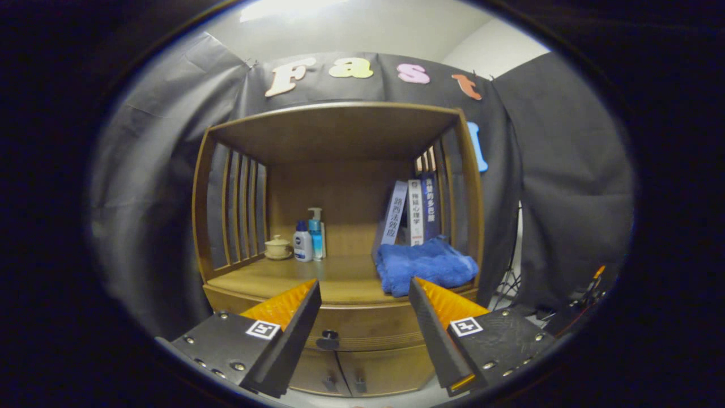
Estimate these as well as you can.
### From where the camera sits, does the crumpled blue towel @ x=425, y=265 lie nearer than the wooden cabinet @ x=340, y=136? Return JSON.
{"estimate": true}

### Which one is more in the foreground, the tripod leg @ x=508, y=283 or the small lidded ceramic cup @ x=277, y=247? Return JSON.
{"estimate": "small lidded ceramic cup"}

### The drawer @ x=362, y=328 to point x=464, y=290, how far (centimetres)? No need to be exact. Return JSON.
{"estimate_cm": 19}

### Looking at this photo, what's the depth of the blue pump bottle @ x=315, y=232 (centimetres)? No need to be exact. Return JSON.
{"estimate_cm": 53}

